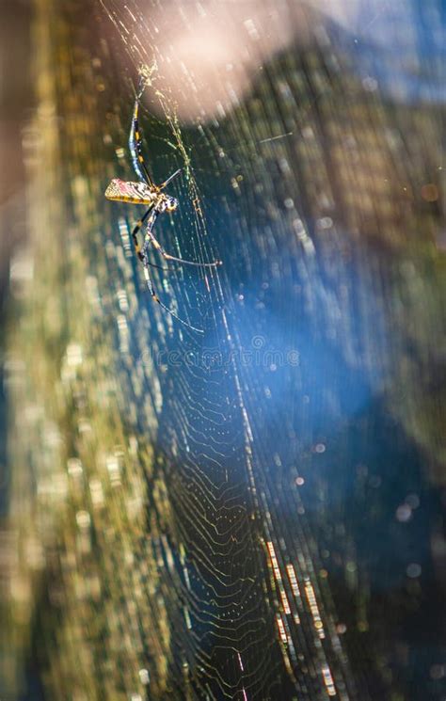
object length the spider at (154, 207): 9.0 cm
